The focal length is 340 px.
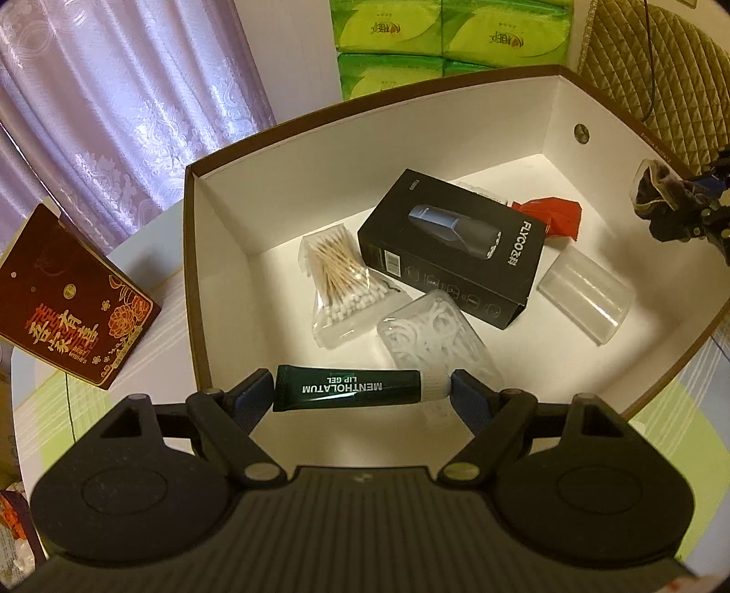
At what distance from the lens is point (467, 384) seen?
0.126 meters

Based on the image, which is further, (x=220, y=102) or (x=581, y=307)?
(x=220, y=102)

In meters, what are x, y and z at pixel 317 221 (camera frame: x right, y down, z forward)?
(-0.041, -0.064, 0.303)

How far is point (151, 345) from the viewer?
27.5cm

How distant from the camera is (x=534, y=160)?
12.70 inches

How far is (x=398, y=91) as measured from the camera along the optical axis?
220 mm

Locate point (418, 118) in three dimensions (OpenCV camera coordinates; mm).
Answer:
(44, -138, 243)

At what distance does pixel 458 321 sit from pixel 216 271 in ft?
0.532

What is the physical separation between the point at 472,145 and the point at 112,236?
127.0cm

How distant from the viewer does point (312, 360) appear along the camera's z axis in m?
0.250

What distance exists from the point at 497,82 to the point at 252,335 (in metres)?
0.280

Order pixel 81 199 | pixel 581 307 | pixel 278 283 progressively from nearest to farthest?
pixel 581 307
pixel 278 283
pixel 81 199

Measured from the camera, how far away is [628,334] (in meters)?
0.216

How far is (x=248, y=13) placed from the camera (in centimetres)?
70.4

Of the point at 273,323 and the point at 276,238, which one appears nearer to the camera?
the point at 273,323

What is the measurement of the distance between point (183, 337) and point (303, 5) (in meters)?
0.696

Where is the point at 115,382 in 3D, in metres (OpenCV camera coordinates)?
(-0.241, 0.088, 0.259)

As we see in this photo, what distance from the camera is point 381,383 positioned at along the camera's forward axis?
14.6 cm

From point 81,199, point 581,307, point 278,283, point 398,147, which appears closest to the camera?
point 581,307

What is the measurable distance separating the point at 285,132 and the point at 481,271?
166mm

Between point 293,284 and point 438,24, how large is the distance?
0.999 feet

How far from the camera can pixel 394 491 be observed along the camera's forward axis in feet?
0.181

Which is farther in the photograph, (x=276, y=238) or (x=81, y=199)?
(x=81, y=199)
